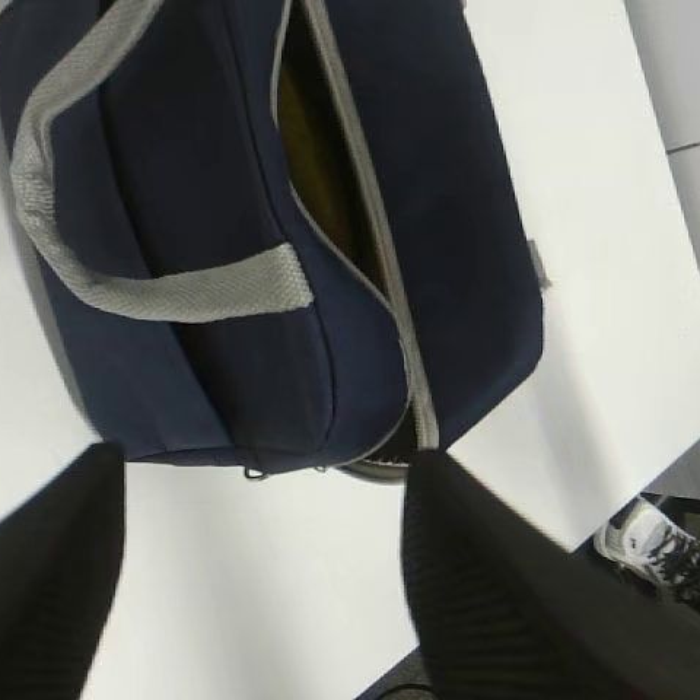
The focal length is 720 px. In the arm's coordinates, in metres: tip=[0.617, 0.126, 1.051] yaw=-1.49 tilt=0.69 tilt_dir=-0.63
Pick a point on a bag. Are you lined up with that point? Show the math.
Bag: pixel (266, 207)
Where the gripper would land if it went straight down: (1, 453)
Error right in the picture ≈ 0.046 m
Error up in the picture ≈ 0.084 m
Picture right, in the arm's axes = (cos(yaw), sin(yaw)) = (cos(-1.49), sin(-1.49)) = (0.081, -0.997)
Picture up, in the arm's axes = (-sin(yaw), cos(yaw)) = (0.997, 0.081)
Move = error right × picture right + error up × picture up = 0.046 × (0.081, -0.997) + 0.084 × (0.997, 0.081) = (0.087, -0.039) m
Goal = tip + move = (0.617, 0.126) + (0.087, -0.039) = (0.704, 0.087) m
Length of the move = √(0.087² + (-0.039)²) = 0.095 m
Lined up (within 0.02 m)? 0.095 ≥ 0.02, so no
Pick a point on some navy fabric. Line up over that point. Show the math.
Navy fabric: pixel (409, 51)
Where the gripper would land if it went straight down: (1, 453)
Error right in the picture ≈ 0.104 m
Error up in the picture ≈ 0.151 m
Picture right, in the arm's axes = (cos(yaw), sin(yaw)) = (cos(-1.49), sin(-1.49)) = (0.081, -0.997)
Picture up, in the arm's axes = (-sin(yaw), cos(yaw)) = (0.997, 0.081)
Move = error right × picture right + error up × picture up = 0.104 × (0.081, -0.997) + 0.151 × (0.997, 0.081) = (0.159, -0.091) m
Goal = tip + move = (0.617, 0.126) + (0.159, -0.091) = (0.776, 0.035) m
Length of the move = √(0.159² + (-0.091)²) = 0.183 m
Lined up already (within 0.02 m)? 0.183 ≥ 0.02, so no
